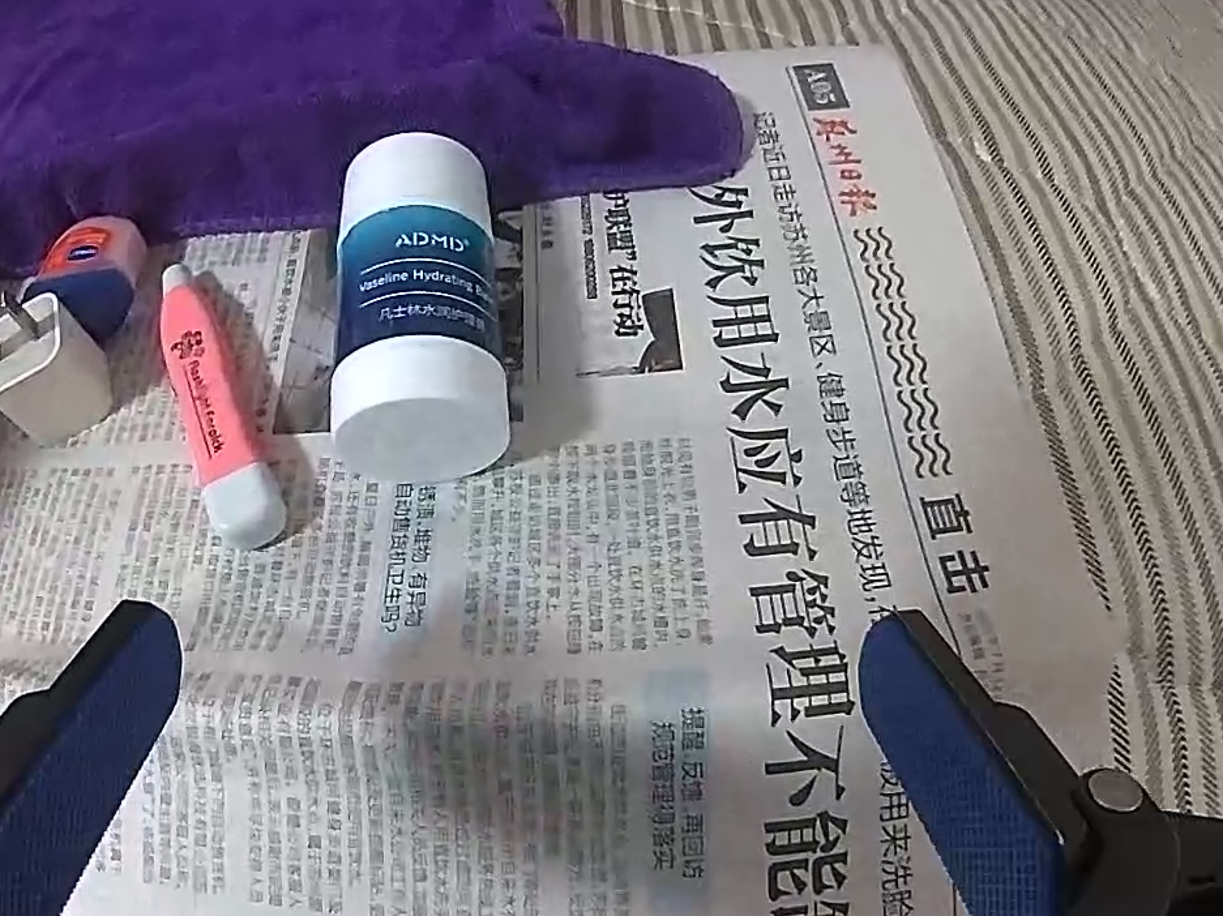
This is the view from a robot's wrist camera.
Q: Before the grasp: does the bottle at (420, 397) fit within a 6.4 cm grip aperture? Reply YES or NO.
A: YES
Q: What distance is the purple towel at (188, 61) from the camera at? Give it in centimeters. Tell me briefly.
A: The z-distance from the camera to the purple towel at (188, 61) is 27.2 cm.
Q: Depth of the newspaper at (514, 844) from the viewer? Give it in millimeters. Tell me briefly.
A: Seen from the camera, the newspaper at (514, 844) lies at a depth of 127 mm.
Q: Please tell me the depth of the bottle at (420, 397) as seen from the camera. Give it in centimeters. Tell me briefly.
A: The range from the camera to the bottle at (420, 397) is 14.6 cm.
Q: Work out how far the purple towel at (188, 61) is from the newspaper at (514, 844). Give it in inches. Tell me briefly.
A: The 3D distance between the purple towel at (188, 61) and the newspaper at (514, 844) comes to 11.1 in.
